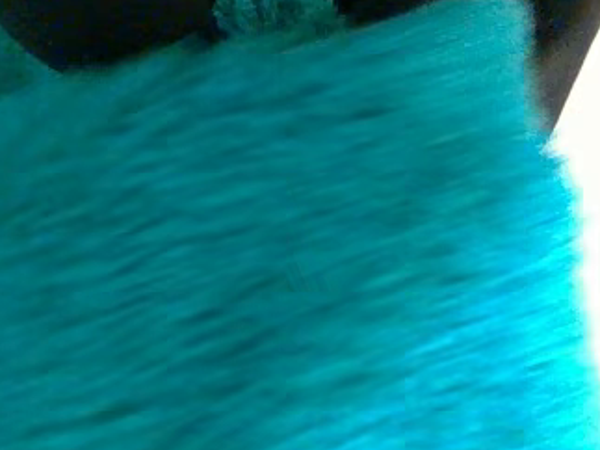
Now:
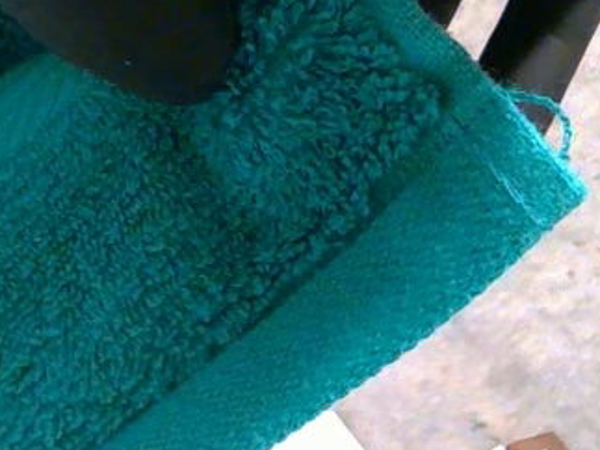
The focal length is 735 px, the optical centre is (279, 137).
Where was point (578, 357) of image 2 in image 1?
out of view
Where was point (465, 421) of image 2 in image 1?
out of view
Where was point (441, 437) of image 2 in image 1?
out of view
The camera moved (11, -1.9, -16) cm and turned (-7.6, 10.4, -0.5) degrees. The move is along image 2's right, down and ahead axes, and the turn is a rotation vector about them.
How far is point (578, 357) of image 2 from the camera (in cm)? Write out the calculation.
In image 1: out of view, so can't triangulate
Estimated depth ≈ 63.9 cm
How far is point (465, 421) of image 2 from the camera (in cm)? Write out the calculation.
In image 1: out of view, so can't triangulate
Estimated depth ≈ 67.4 cm
